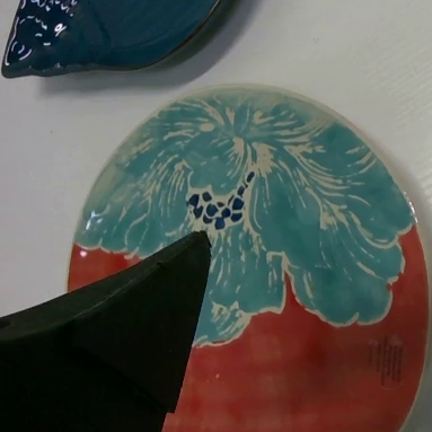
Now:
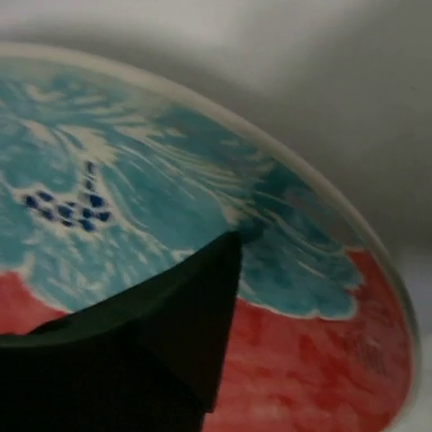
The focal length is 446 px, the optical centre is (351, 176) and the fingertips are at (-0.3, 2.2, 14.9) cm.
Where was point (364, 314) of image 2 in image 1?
[396, 309]
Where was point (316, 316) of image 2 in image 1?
[354, 322]
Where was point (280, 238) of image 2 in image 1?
[351, 241]
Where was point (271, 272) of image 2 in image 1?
[333, 276]
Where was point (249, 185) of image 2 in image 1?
[348, 190]
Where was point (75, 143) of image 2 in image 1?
[253, 157]
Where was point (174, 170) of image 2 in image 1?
[303, 181]
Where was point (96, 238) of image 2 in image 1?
[219, 235]
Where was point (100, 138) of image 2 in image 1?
[271, 154]
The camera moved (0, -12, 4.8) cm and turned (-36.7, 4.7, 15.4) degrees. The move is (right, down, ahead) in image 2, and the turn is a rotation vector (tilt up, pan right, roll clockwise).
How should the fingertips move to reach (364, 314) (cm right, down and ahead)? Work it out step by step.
Match in image 1: (396, 309)
Lens distortion: small
With the camera's turn undone = (396, 309) rotated by (36.7, -4.7, -15.4) degrees = (353, 4)
Parallax in y = 4 - 314 = -310 px
Pixels from centre = 4 - 176 = -172 px
Depth = (focal length · move down - pixels from centre · move ahead) / parallax = (446 · (-12) - (-172) · 4.8) / (-310) = (-5352 - (-825.6)) / (-310) = -4526.4 / (-310) = 14.6 cm
Right of the camera = (x - centre x) · depth / focal length = (364 - 351) · 14.6 / 446 = 0.4 cm
Down from the camera = (y - centre y) · depth / focal length = (314 - 176) · 14.6 / 446 = 4.5 cm
From the fingertips = (right, down, depth) - fingertips = (0.4, 4.5, 14.6) - (-0.3, 2.2, 14.9) = (0.7, 2.3, -0.3) cm
Between the fingers? maybe
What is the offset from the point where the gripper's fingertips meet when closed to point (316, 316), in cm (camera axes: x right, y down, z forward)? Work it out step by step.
Match in image 1: (354, 322)
Lens distortion: small
With the camera's turn undone = (354, 322) rotated by (36.7, -4.7, -15.4) degrees = (316, 29)
Parallax in y = 29 - 316 = -287 px
Pixels from centre = 29 - 176 = -147 px
Depth = (focal length · move down - pixels from centre · move ahead) / parallax = (446 · (-12) - (-147) · 4.8) / (-287) = (-5352 - (-705.6)) / (-287) = -4646.4 / (-287) = 16.2 cm
Right of the camera = (x - centre x) · depth / focal length = (316 - 351) · 16.2 / 446 = -1.3 cm
Down from the camera = (y - centre y) · depth / focal length = (316 - 176) · 16.2 / 446 = 5.1 cm
From the fingertips = (right, down, depth) - fingertips = (-1.3, 5.1, 16.2) - (-0.3, 2.2, 14.9) = (-1.0, 2.9, 1.3) cm
Between the fingers? no
